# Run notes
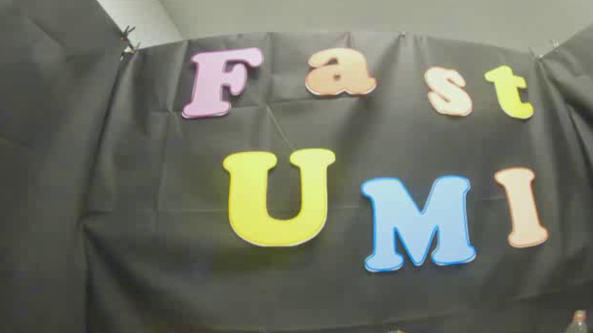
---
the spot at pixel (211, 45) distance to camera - 124.0 cm
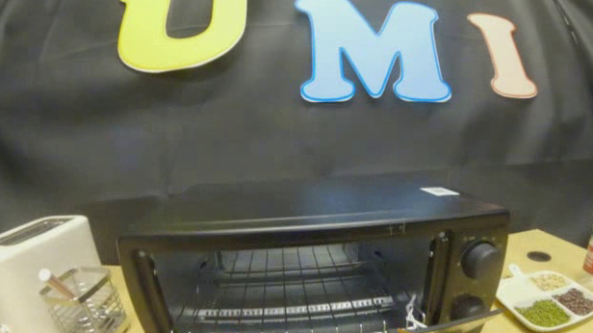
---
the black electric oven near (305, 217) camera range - 24.8 cm
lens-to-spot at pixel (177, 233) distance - 22.2 cm
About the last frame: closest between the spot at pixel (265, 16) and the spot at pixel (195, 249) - The spot at pixel (195, 249)
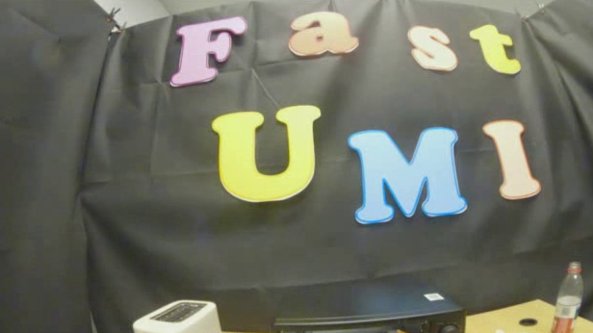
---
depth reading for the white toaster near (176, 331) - 48.7 cm
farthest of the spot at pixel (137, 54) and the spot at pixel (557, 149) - The spot at pixel (137, 54)
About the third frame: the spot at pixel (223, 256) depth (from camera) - 86.1 cm
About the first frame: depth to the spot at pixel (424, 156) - 96.5 cm
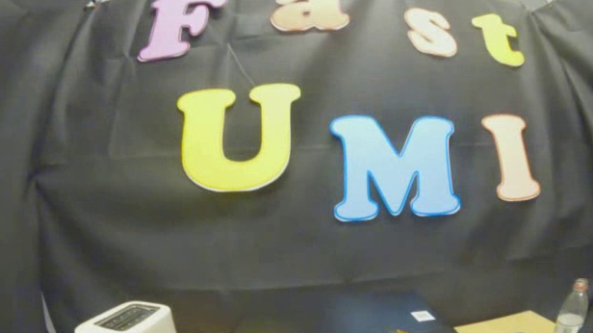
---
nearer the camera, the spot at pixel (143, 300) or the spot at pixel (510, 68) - The spot at pixel (143, 300)
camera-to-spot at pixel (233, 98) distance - 85.0 cm
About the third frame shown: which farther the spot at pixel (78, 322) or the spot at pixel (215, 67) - The spot at pixel (215, 67)
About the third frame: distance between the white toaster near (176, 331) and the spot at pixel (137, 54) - 119.0 cm
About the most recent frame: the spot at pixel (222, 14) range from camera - 94.4 cm
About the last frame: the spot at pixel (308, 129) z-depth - 82.8 cm
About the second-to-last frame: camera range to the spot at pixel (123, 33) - 115.0 cm
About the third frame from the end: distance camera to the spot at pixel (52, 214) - 54.0 cm
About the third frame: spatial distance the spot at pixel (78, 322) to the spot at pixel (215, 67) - 110.9 cm
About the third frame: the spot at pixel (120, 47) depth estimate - 110.9 cm
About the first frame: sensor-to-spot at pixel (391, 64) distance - 113.4 cm
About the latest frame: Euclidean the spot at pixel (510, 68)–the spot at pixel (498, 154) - 42.9 cm
